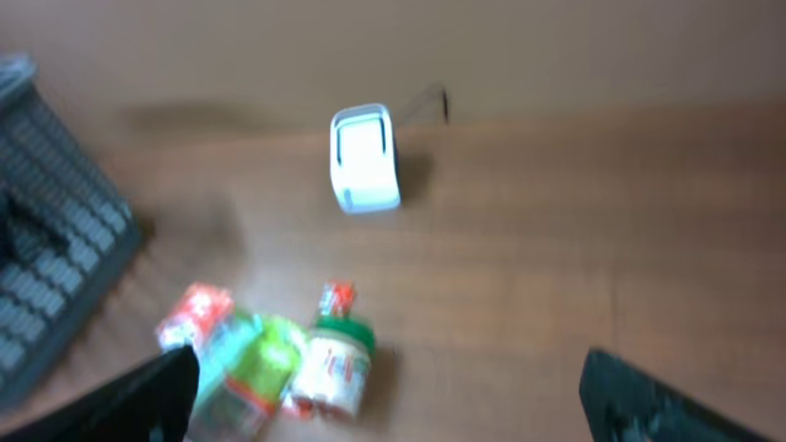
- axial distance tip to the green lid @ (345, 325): 23 cm
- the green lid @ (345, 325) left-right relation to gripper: Left
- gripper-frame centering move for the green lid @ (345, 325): Left 4 cm, down 18 cm
